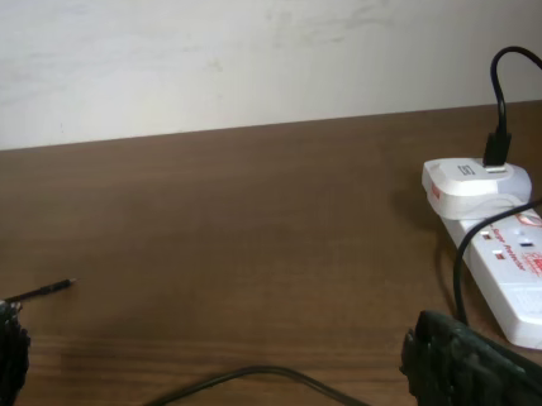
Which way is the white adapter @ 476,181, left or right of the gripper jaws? right
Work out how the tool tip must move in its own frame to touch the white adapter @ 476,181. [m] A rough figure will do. 0.20 metres to the right; 0.06 metres down; 0.21 metres forward
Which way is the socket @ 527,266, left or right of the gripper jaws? right
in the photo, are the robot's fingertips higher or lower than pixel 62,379 higher
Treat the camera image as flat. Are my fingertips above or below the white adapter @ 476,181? below
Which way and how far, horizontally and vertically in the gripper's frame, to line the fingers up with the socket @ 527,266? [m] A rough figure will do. 0.21 metres to the right; 0.10 metres down
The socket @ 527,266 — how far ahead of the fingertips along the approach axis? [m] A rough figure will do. 0.16 metres
